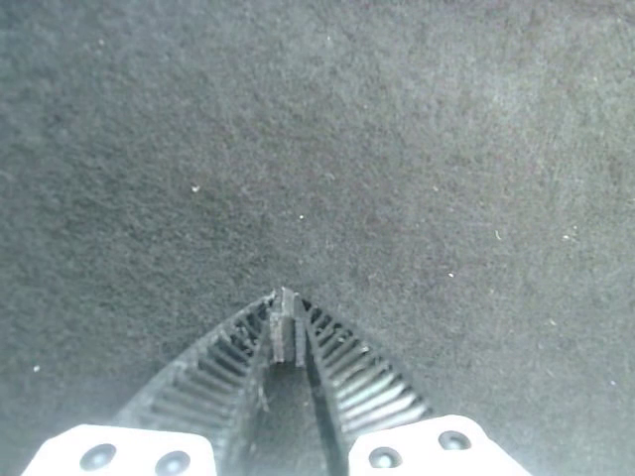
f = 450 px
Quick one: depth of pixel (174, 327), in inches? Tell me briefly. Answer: Pixel (174, 327) is at a depth of 4.8 inches.
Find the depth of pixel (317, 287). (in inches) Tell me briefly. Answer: Looking through the camera, pixel (317, 287) is about 4.8 inches away.
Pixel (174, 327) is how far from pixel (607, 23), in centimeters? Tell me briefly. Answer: Pixel (174, 327) lies at a distance from pixel (607, 23) of about 15.9 centimeters.
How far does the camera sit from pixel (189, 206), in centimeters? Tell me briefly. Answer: The estimated depth of pixel (189, 206) from the camera is 11.8 centimeters.
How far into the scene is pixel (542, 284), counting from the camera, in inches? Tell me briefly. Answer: The depth of pixel (542, 284) is 5.3 inches.
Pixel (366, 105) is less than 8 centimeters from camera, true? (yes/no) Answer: no
